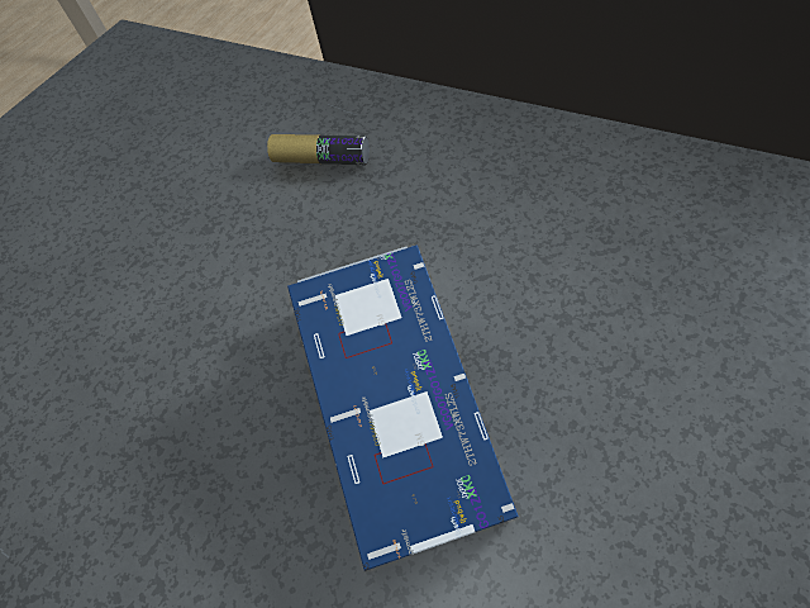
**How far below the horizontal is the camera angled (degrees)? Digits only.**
55

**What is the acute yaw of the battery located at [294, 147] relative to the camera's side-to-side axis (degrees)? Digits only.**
10

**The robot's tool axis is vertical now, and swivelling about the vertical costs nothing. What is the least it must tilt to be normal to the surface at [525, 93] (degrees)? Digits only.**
90

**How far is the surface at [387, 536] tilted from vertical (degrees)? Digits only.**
76

